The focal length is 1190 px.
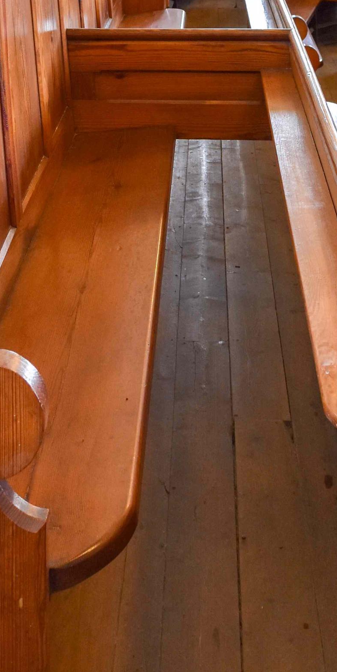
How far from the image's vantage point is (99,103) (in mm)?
2886

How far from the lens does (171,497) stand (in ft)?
7.41

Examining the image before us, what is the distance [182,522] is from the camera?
2.18m

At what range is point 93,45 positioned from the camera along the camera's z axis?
283cm

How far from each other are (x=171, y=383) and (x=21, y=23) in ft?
2.92

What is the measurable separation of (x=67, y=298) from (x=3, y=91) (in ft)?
1.27

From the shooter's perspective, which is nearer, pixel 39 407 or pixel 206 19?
pixel 39 407

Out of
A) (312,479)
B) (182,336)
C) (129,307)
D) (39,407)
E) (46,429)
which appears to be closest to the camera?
(39,407)

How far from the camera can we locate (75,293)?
198cm

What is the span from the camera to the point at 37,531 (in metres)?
1.30

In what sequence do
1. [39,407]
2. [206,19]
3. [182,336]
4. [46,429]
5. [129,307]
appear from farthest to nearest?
[206,19], [182,336], [129,307], [46,429], [39,407]

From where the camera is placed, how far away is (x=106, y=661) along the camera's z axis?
181 cm

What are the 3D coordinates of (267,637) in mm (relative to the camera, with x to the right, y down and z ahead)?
(153, 463, 1869)

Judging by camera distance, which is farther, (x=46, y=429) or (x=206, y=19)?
(x=206, y=19)

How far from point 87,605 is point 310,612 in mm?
358

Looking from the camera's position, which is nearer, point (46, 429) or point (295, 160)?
point (46, 429)

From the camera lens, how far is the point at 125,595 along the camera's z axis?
1968 mm

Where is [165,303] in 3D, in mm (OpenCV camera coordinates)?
(-9, -90, 3175)

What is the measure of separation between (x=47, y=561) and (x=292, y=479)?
41.6 inches

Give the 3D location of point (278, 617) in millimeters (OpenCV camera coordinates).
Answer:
(174, 443, 1916)

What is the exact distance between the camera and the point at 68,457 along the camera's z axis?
1549mm

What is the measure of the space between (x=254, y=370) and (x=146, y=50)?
0.81 metres

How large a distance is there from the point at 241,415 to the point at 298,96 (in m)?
0.74
